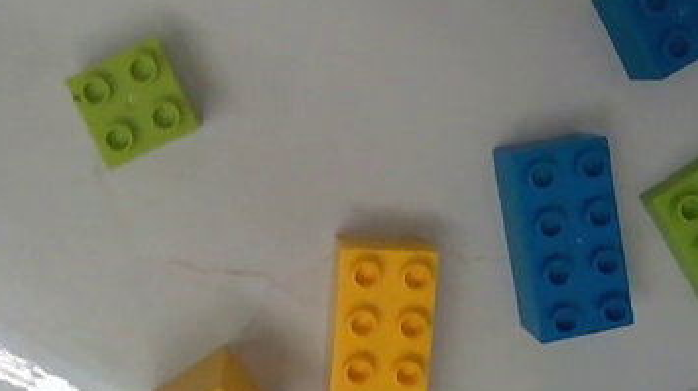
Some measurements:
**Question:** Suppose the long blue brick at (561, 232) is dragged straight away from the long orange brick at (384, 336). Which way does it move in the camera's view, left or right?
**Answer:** Right

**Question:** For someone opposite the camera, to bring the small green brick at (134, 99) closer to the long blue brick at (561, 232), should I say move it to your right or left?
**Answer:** Left

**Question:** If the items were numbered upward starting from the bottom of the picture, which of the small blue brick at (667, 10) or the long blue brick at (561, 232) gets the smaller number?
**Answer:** The long blue brick

